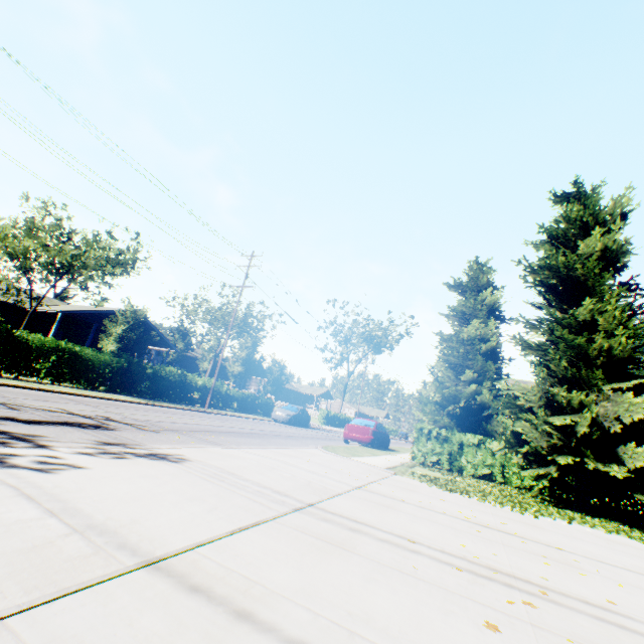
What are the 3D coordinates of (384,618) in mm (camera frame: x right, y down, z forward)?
(437, 2058, 2236)

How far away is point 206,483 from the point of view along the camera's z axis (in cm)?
438

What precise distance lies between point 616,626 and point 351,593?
2518 millimetres

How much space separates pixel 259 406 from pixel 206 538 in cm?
2856

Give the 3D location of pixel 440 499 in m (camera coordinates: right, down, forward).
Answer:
(2.66, 4.00, 7.25)

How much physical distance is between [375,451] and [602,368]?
10034 millimetres

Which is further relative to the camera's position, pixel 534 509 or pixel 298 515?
pixel 534 509

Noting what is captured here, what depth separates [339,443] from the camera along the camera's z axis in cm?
1817

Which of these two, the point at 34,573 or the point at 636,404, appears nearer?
the point at 34,573

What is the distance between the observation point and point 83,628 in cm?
160

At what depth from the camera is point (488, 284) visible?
19.1 meters

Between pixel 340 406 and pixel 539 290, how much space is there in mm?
46926

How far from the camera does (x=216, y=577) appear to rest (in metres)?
2.30

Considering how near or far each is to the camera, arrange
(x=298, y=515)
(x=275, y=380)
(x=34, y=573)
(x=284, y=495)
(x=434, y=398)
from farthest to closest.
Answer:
(x=275, y=380), (x=434, y=398), (x=284, y=495), (x=298, y=515), (x=34, y=573)

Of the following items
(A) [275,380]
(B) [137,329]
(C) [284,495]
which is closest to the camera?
(C) [284,495]

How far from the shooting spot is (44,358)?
14.9 meters

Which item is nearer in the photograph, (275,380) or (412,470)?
(412,470)

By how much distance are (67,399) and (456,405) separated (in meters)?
16.9

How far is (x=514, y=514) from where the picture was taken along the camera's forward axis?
291 inches

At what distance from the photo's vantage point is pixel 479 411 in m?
17.0

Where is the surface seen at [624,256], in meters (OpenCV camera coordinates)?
(10.44, -2.28, 11.12)

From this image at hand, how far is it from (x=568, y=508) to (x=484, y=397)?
6.36m

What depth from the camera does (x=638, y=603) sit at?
355cm
